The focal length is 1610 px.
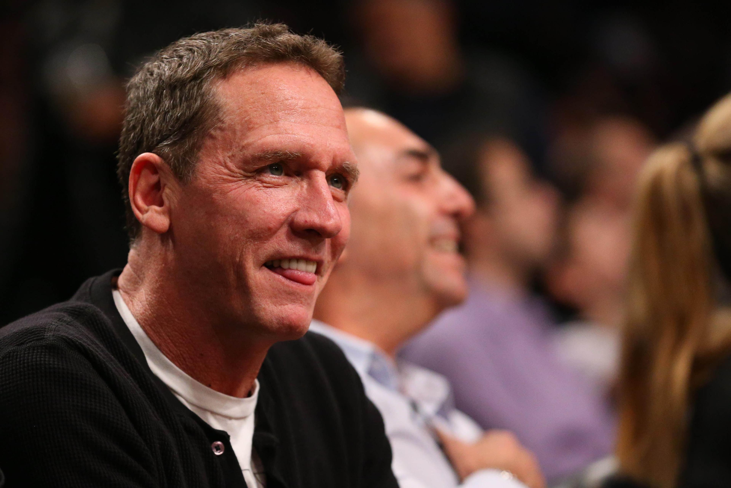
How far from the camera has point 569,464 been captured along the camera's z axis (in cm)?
616

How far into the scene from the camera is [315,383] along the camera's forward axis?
3012 mm

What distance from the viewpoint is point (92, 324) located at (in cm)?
242

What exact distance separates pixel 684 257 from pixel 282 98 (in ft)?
8.65

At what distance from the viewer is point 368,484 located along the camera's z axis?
3.03 metres

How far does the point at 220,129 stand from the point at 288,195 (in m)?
0.15

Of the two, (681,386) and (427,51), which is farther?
(427,51)

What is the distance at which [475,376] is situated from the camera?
6.02m

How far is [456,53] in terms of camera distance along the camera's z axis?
31.8 feet

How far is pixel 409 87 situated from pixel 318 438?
629 centimetres

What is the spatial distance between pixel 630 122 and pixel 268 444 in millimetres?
8190

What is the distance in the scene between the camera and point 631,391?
512 centimetres

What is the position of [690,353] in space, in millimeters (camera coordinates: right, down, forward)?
(958, 323, 4750)

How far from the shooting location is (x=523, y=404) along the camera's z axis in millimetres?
6281

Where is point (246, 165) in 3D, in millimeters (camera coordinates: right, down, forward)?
(-182, -120, 2475)

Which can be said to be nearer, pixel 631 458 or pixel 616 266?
pixel 631 458

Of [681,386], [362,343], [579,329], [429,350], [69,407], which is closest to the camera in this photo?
[69,407]

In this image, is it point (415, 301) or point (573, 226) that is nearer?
point (415, 301)

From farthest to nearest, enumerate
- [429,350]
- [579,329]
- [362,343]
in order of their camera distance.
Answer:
1. [579,329]
2. [429,350]
3. [362,343]

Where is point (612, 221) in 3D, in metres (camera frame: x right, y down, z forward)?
(1.41, -0.13, 9.21)

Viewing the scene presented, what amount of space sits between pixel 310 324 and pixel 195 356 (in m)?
0.31

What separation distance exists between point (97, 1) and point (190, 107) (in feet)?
16.0

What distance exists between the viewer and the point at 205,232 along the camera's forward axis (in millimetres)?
2477
